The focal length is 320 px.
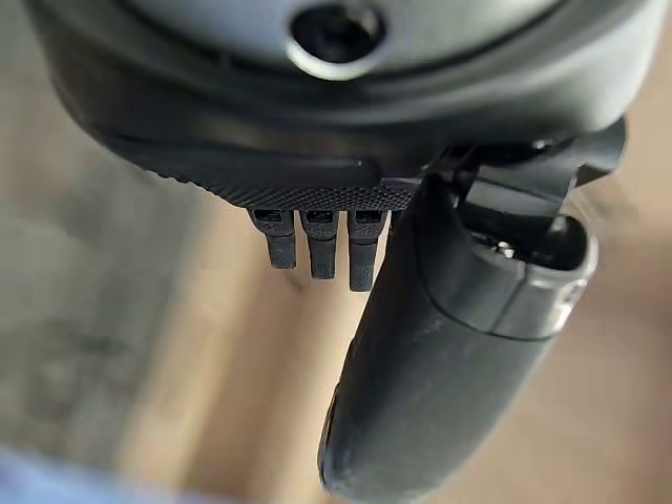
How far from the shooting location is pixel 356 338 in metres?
0.08

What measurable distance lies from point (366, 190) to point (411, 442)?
0.06 metres

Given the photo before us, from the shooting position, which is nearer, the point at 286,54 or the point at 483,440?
the point at 286,54

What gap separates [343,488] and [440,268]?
7.3 centimetres

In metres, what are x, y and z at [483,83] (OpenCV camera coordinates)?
(0.018, -0.025, 0.043)

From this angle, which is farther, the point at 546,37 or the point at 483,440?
the point at 483,440

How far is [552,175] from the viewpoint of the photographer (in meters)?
0.05

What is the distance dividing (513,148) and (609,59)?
15 millimetres

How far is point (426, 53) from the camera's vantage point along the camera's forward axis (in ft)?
0.14

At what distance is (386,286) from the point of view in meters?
0.07

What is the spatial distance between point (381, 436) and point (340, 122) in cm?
6.9

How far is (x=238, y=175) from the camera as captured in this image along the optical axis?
6.0 cm

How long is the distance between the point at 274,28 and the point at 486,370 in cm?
6.5

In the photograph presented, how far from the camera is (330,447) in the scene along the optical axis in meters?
0.09

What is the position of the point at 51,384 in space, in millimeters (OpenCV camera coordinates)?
(-358, 145, 377)

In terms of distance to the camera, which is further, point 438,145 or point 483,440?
point 483,440

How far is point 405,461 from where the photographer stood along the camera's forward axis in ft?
0.26

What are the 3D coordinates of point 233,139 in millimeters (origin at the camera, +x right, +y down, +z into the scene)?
(-19, -20, 51)

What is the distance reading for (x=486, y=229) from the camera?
2.21 inches

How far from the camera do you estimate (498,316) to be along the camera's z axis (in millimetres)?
54
